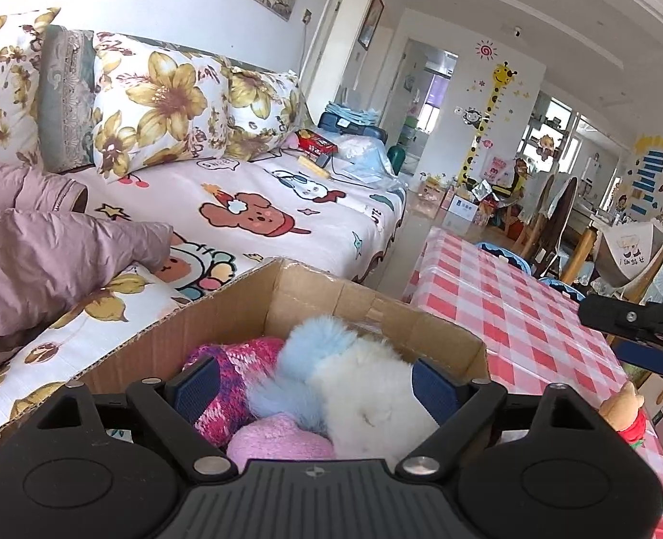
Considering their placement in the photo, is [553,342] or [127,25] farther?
[127,25]

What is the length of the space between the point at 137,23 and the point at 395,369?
3.786 feet

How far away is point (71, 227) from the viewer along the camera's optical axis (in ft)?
0.958

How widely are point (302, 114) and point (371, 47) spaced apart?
1.874 metres

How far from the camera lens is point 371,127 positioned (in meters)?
1.793

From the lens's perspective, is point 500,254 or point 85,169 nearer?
point 85,169

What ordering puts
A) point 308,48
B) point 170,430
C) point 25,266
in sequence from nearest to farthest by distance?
point 170,430 < point 25,266 < point 308,48

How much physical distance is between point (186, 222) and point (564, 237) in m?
2.255

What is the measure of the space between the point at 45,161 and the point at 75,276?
1.710 ft

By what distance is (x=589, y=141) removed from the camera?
405.8 cm

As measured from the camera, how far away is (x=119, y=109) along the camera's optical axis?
0.635 metres

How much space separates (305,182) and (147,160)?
59.2 cm

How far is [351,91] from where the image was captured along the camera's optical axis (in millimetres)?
2920

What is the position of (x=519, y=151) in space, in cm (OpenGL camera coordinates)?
(240.9, 150.6, -392.3)

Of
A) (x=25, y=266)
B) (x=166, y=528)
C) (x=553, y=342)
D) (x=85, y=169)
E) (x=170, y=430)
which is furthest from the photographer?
(x=85, y=169)

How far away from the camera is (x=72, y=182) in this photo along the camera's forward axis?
1.154 feet

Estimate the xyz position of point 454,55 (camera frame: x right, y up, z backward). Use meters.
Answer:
(1.429, 2.459, -3.400)

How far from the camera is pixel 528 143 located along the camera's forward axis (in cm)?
396.8

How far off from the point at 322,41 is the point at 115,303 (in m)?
2.788

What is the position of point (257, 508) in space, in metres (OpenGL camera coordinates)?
(-0.012, -0.038, -0.047)

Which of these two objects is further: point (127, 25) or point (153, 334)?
point (127, 25)

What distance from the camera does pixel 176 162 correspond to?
0.881 m

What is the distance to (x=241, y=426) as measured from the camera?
0.200 m
